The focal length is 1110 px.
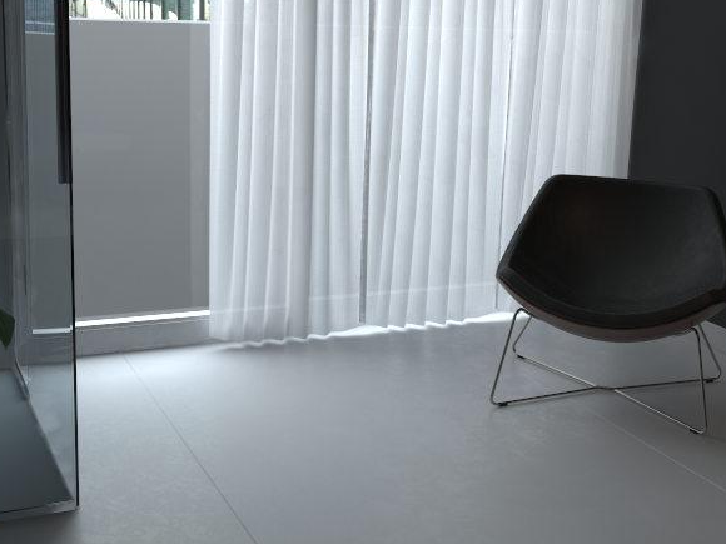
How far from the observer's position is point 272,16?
388 centimetres

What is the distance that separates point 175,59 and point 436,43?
98 cm

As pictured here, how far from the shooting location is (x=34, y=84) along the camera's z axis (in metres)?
2.56

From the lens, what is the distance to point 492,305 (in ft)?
15.0

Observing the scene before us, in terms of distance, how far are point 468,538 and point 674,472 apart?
76 cm

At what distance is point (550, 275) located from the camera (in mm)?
3847

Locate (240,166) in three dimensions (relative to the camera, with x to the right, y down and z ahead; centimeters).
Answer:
(-44, -38, 402)

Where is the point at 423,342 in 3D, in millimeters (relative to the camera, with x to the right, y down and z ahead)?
(236, 270, 4282)

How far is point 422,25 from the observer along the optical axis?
13.5 ft

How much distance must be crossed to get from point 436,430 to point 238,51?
1481 millimetres

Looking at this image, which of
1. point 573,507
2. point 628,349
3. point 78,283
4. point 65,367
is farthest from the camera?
point 628,349

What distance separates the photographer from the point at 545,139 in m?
4.50

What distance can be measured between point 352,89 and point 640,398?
1.53 metres

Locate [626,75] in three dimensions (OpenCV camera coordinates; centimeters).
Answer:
(110, -82, 457)

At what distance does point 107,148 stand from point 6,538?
1.63m

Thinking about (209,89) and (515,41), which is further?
(515,41)

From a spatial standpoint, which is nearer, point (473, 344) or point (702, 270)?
point (702, 270)

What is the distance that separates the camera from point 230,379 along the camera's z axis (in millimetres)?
3810

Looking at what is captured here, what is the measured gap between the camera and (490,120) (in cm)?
439

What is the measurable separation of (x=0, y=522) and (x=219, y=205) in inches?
61.3

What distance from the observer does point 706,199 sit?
382 centimetres

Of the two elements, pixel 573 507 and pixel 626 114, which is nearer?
pixel 573 507

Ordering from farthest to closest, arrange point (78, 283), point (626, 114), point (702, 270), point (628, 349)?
point (626, 114)
point (628, 349)
point (78, 283)
point (702, 270)
